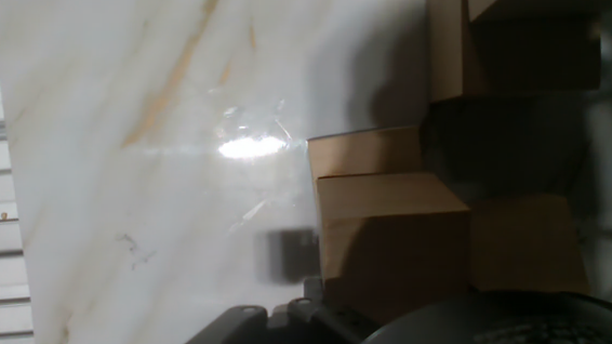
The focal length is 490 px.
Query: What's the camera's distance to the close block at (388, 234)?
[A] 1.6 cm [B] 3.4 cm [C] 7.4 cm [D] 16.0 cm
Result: [D]
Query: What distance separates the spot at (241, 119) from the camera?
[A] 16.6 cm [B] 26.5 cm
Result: [B]
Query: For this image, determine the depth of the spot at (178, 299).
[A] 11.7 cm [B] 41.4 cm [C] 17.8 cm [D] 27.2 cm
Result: [D]
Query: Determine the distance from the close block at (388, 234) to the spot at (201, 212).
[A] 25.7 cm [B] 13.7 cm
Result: [B]
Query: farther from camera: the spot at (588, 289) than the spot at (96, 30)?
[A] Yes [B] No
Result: [B]
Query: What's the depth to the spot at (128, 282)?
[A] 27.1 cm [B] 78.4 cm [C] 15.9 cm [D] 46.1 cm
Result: [A]
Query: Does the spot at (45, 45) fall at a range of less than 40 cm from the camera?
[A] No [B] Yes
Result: [B]
